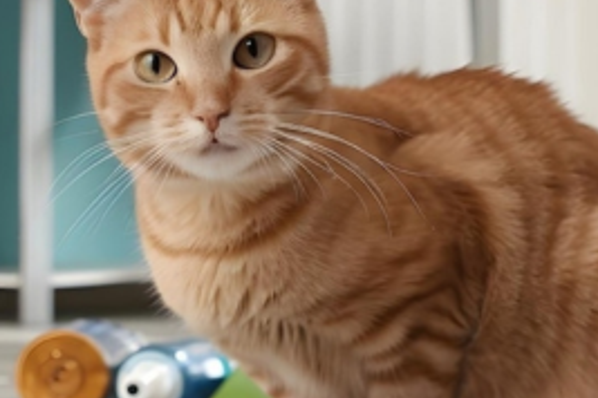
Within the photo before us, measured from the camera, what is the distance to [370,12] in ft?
10.9

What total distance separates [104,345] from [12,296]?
145 cm

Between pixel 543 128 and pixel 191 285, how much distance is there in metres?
0.37

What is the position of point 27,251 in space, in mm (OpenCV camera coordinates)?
(-430, 84, 2789)

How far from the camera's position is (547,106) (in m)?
1.58

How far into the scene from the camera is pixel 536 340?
4.59ft

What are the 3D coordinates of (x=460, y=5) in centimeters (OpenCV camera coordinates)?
(31, -37, 333)

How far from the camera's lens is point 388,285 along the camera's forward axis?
133cm

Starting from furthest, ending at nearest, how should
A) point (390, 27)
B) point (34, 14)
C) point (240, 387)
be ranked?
point (390, 27), point (34, 14), point (240, 387)

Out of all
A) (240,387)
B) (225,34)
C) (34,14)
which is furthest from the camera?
(34,14)

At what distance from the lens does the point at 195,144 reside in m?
1.24

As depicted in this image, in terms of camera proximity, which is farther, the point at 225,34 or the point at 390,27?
the point at 390,27

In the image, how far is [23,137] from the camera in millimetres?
2780

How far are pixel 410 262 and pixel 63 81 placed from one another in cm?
202

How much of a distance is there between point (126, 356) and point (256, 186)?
21.4 inches

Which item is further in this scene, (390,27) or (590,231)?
(390,27)

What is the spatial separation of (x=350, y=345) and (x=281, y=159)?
0.16 meters

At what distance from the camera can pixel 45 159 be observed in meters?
2.78

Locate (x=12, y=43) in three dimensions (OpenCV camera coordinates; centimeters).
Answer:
(-53, -29, 325)

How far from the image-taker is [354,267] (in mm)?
1331

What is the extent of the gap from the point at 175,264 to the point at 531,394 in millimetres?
307

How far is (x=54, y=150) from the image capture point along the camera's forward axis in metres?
3.25

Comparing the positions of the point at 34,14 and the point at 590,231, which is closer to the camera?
the point at 590,231
